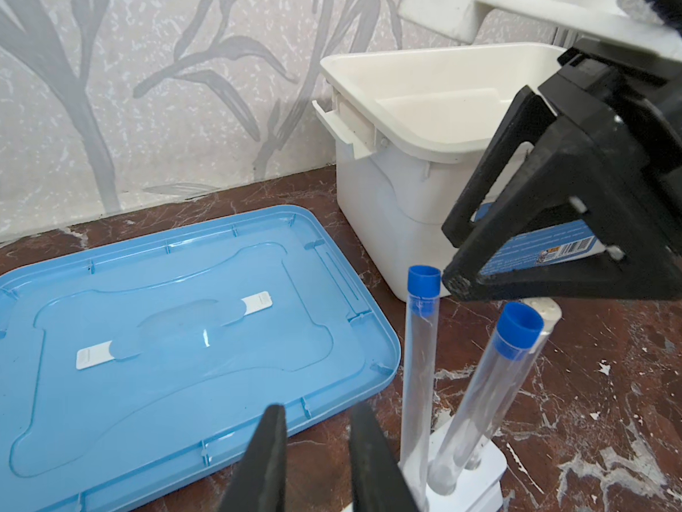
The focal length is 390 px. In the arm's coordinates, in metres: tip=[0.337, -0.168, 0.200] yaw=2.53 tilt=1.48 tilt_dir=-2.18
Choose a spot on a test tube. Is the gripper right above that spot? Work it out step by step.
Test tube: at (494, 381)
Going straight down, the gripper lands: below the image
Error right in the image: about 0.080 m
Error up in the image: about 0.051 m
Image right, in the arm's axes = (cos(yaw), sin(yaw)) = (cos(2.53), sin(2.53)) = (-0.819, 0.574)
Image up, in the arm's axes = (-sin(yaw), cos(yaw)) = (-0.574, -0.819)
Move = error right * image right + error up * image up = 0.080 * (-0.819, 0.574) + 0.051 * (-0.574, -0.819) = (-0.095, 0.004) m
Goal = tip + move = (0.337, -0.168) + (-0.095, 0.004) = (0.242, -0.164) m
Distance to move = sqrt((-0.095)^2 + 0.004^2) = 0.095 m
Lined up (within 0.02 m)? 0.095 >= 0.02, so no
